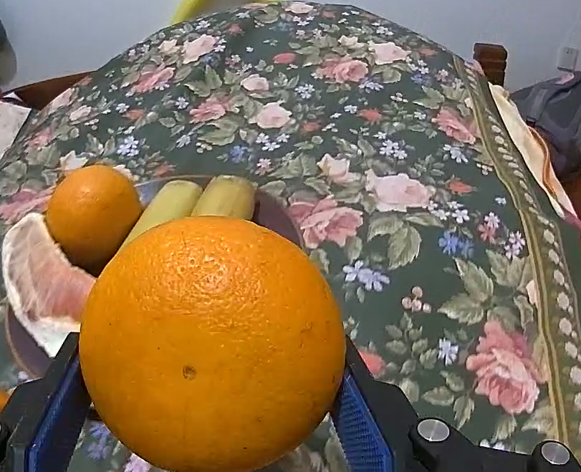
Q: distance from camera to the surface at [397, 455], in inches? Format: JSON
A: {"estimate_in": 2.9}
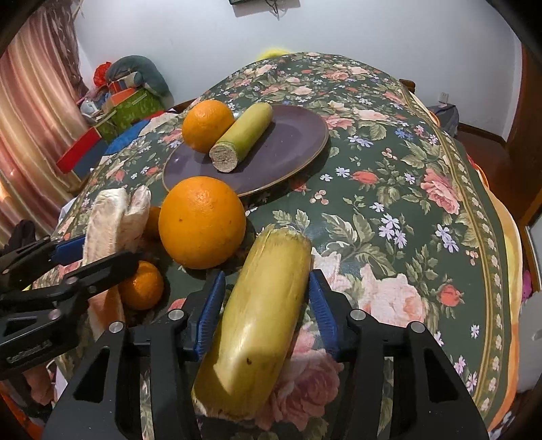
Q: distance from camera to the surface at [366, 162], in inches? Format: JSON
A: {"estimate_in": 7.1}
